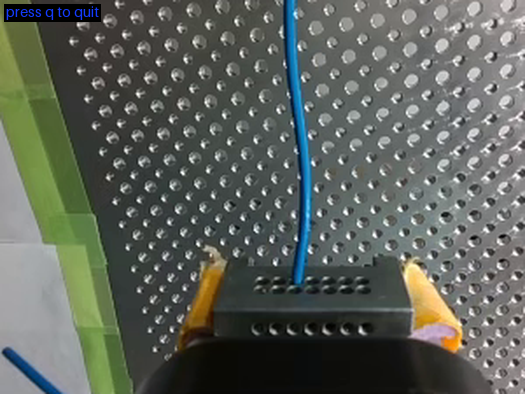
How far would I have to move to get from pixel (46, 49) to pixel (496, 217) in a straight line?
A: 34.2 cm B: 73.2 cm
A

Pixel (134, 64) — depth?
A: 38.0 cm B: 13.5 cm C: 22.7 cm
A

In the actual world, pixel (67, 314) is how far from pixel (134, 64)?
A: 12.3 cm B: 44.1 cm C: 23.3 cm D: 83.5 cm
C

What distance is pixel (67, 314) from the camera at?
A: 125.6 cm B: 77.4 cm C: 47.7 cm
C

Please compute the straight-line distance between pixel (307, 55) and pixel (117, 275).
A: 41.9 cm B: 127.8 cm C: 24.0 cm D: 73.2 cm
C

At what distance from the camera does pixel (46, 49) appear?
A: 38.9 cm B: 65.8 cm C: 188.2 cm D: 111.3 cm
A

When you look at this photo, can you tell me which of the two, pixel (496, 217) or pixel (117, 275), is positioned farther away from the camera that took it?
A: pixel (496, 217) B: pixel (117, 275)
B

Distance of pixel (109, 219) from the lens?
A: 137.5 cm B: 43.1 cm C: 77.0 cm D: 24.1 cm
B

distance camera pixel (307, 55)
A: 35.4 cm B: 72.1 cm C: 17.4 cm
A

